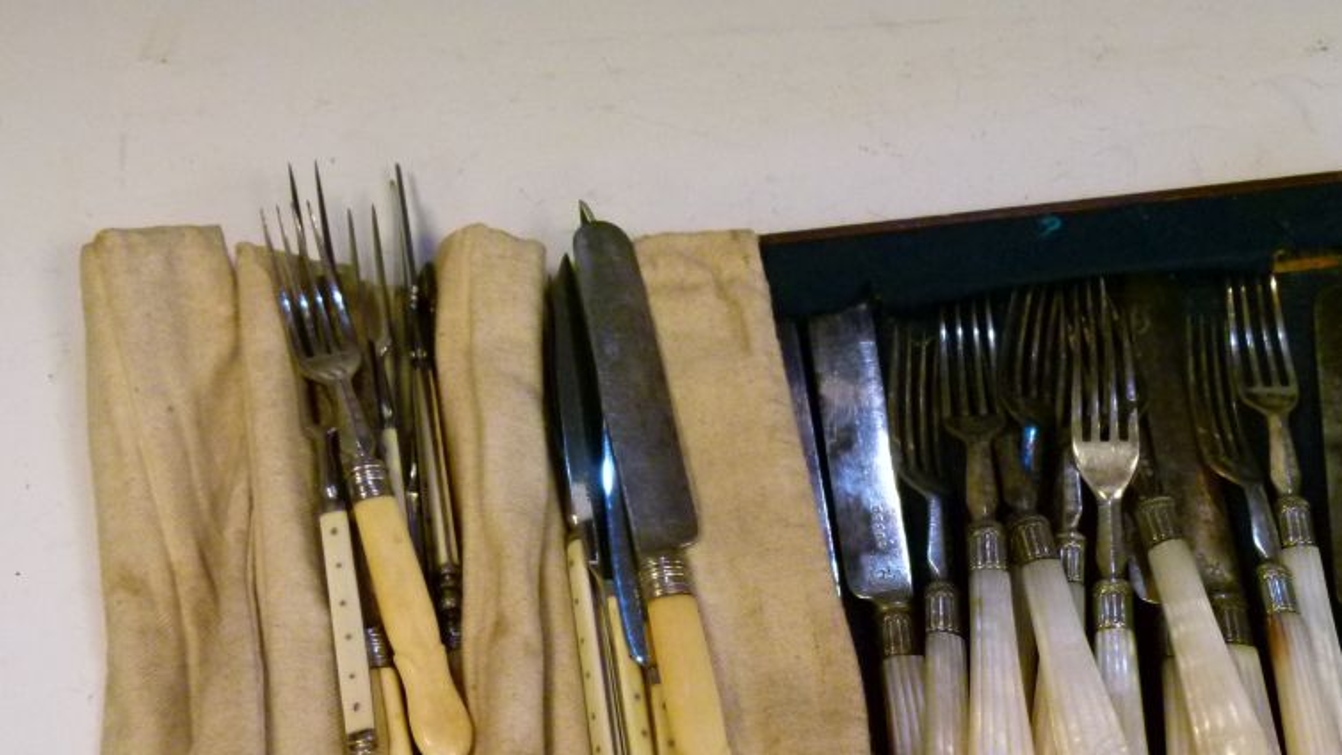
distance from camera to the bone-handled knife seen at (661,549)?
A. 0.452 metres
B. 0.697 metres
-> B.
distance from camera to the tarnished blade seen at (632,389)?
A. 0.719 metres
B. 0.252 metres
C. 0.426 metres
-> A.
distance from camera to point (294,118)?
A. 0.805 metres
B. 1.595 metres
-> A.
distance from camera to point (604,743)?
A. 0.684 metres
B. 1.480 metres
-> A.
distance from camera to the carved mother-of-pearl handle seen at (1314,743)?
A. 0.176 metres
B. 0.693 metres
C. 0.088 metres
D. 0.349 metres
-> B.
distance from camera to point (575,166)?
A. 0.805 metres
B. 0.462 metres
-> A.
